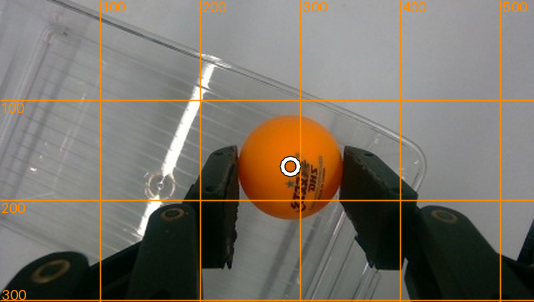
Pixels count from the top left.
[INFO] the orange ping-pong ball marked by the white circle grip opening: 3 cm
